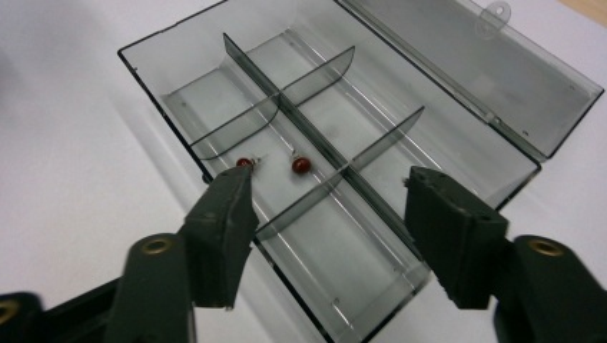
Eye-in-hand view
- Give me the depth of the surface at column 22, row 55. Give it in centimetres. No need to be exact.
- Its depth is about 22 cm.
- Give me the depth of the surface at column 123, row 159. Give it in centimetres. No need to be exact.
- Its depth is about 19 cm.
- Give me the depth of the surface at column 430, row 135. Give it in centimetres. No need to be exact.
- Its depth is about 20 cm.
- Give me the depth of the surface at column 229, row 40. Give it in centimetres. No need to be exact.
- Its depth is about 19 cm.
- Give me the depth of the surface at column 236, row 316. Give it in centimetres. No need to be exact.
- Its depth is about 15 cm.
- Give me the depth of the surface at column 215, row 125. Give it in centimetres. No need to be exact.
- Its depth is about 20 cm.
